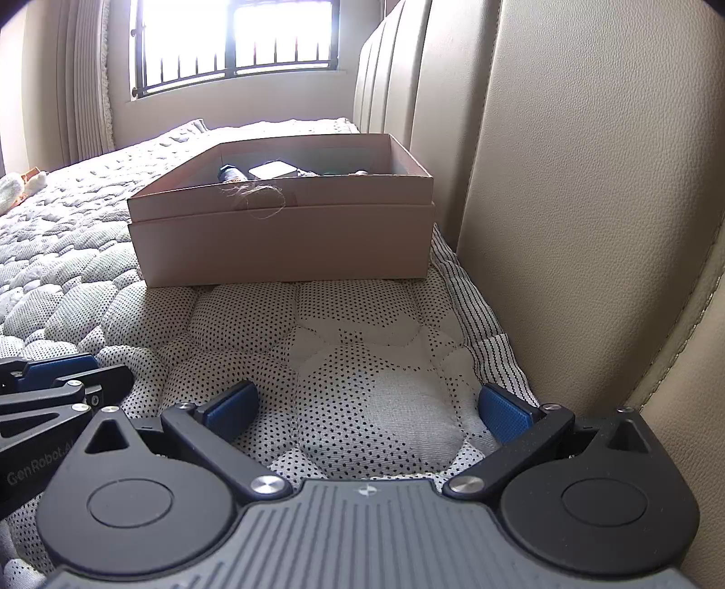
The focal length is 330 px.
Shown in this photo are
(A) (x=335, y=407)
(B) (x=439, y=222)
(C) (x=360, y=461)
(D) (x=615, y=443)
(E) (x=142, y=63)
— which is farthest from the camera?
(E) (x=142, y=63)

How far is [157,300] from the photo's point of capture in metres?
0.196

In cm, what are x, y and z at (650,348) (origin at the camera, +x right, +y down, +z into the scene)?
(9.6, 1.5, 8.4)

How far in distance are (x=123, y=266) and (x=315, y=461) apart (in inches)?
9.32

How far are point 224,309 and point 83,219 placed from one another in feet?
1.241

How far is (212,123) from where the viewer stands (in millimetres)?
1793

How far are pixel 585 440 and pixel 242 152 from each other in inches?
15.31

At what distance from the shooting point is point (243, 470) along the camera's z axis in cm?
6.0

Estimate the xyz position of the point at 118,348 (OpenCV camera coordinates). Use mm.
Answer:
(-148, 26, 159)

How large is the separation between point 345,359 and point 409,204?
0.098 metres

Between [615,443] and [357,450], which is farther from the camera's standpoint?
[357,450]

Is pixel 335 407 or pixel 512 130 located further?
pixel 512 130

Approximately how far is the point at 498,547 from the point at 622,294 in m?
0.098

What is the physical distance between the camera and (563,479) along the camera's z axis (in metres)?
0.052

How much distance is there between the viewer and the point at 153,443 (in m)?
0.073

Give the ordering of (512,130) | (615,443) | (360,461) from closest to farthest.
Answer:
(615,443)
(360,461)
(512,130)

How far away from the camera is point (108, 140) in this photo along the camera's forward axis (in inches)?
62.61

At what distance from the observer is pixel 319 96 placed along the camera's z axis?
1.809m

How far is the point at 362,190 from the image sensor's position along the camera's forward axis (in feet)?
0.608

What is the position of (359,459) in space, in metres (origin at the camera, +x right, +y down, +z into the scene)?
(-0.003, 0.058, 0.117)

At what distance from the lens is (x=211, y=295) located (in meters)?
0.204

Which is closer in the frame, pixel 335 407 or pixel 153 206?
pixel 335 407

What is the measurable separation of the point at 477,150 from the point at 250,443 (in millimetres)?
225
